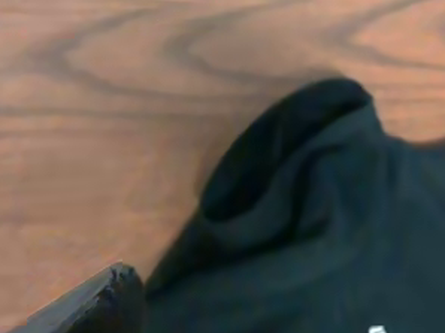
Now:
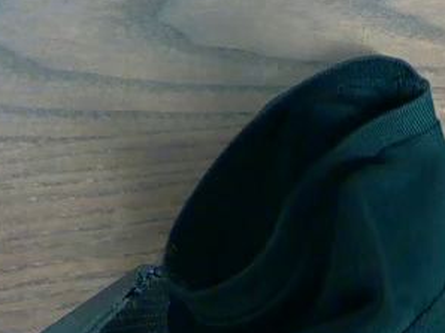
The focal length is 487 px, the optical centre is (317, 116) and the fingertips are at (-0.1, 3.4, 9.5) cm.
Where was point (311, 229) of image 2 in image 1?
[292, 190]
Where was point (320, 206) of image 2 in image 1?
[298, 176]
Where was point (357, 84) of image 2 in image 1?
[325, 97]
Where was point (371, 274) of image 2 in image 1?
[330, 220]
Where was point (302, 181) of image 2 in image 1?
[286, 159]
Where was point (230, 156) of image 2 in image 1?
[239, 144]
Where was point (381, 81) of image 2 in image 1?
[341, 95]
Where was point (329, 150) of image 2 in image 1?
[306, 141]
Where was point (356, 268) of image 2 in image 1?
[320, 216]
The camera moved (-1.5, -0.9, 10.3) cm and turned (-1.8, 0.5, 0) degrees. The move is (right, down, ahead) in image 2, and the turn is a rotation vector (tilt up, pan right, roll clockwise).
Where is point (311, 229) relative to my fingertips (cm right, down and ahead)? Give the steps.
Match in image 1: (292, 190)
Lens distortion: small
With the camera's turn undone = (292, 190) rotated by (1.8, -0.5, 0) degrees = (288, 174)
Disparity in y = 174 - 229 = -55 px
Pixels from centre = 174 - 116 = 58 px
Depth = (focal length × move down - pixels from centre × move ahead) / disparity = (487 × (-0.9) - 58 × 10.3) / (-55) = (-438.3 - 597.4) / (-55) = -1035.7 / (-55) = 18.8 cm
Right of the camera = (x - centre x) × depth / focal length = (311 - 317) × 18.8 / 487 = -0.2 cm
Down from the camera = (y - centre y) × depth / focal length = (229 - 116) × 18.8 / 487 = 4.4 cm
From the fingertips = (right, down, depth) - fingertips = (-0.2, 4.4, 18.8) - (-0.1, 3.4, 9.5) = (-0.1, 1.0, 9.3) cm
Would the fingertips close on that exact spot? no
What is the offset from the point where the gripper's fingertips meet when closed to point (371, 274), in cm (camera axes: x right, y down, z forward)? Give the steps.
Match in image 1: (330, 220)
Lens distortion: small
With the camera's turn undone = (330, 220) rotated by (1.8, -0.5, 0) degrees = (326, 204)
Disparity in y = 204 - 274 = -70 px
Pixels from centre = 204 - 116 = 88 px
Depth = (focal length × move down - pixels from centre × move ahead) / disparity = (487 × (-0.9) - 88 × 10.3) / (-70) = (-438.3 - 906.4) / (-70) = -1344.7 / (-70) = 19.2 cm
Right of the camera = (x - centre x) × depth / focal length = (371 - 317) × 19.2 / 487 = 2.1 cm
Down from the camera = (y - centre y) × depth / focal length = (274 - 116) × 19.2 / 487 = 6.2 cm
From the fingertips = (right, down, depth) - fingertips = (2.1, 6.2, 19.2) - (-0.1, 3.4, 9.5) = (2.2, 2.8, 9.7) cm
Would the fingertips close on that exact spot? no
